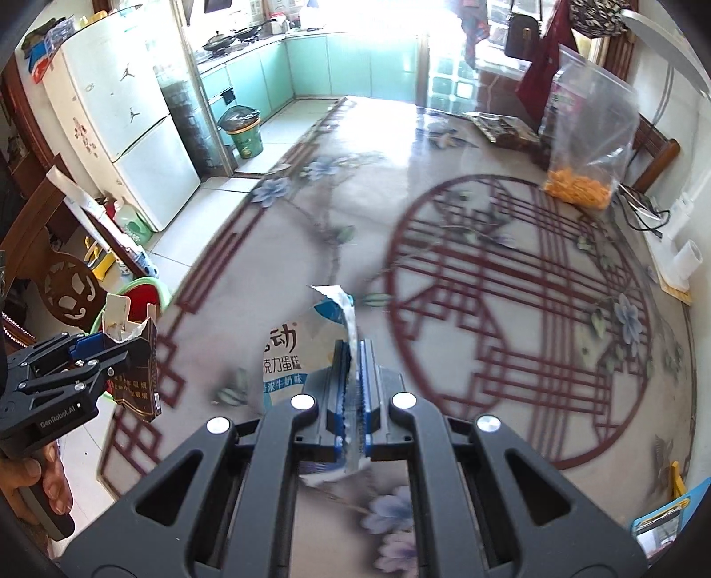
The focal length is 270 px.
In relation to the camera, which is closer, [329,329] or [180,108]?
[329,329]

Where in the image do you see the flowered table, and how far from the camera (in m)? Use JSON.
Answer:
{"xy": [467, 248], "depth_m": 0.312}

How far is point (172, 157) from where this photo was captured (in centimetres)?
132.7

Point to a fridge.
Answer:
[124, 133]

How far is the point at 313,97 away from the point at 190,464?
3030 mm

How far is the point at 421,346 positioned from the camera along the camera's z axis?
25.2cm

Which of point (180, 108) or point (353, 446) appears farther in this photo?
point (180, 108)

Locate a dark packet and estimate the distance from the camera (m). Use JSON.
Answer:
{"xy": [502, 129], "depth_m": 0.428}

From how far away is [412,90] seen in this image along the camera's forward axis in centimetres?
201.7

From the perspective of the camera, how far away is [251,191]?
1.284 feet

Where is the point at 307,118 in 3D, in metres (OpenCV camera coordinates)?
(-0.409, -1.409, 2.093)

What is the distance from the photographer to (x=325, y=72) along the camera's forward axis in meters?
2.081

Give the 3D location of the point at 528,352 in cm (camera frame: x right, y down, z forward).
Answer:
(18.3, 7.7, 23.8)

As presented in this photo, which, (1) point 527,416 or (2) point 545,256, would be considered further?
(2) point 545,256

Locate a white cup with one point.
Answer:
(686,262)

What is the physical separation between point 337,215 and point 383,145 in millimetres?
194

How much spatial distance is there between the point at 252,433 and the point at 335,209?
322mm

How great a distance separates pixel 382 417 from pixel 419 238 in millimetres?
277

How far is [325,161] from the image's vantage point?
1.378 feet

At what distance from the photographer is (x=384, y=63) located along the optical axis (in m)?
1.861

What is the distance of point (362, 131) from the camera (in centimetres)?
47.5
